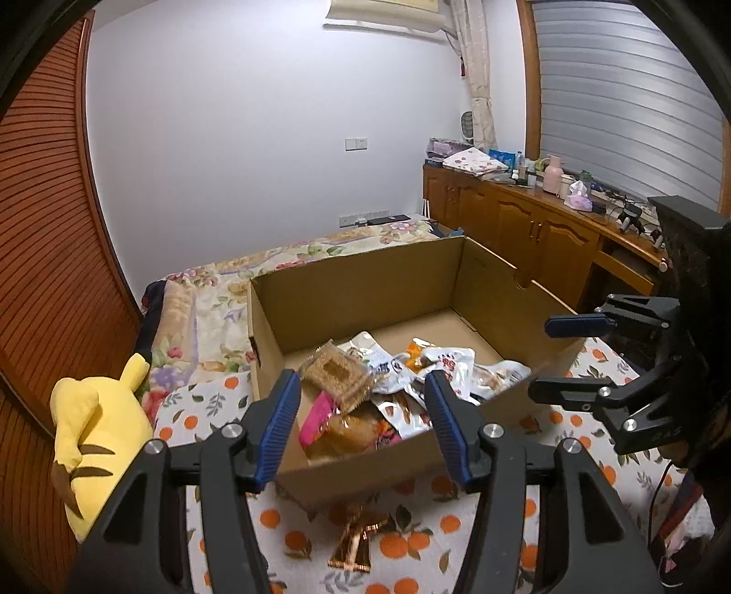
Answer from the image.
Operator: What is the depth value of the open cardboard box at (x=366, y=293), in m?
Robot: 0.37 m
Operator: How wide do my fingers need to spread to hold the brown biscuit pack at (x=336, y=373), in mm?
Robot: 50 mm
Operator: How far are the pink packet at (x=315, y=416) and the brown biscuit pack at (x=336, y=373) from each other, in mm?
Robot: 56 mm
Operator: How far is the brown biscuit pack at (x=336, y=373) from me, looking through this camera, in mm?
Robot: 295 mm
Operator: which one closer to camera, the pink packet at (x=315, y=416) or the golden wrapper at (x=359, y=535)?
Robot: the golden wrapper
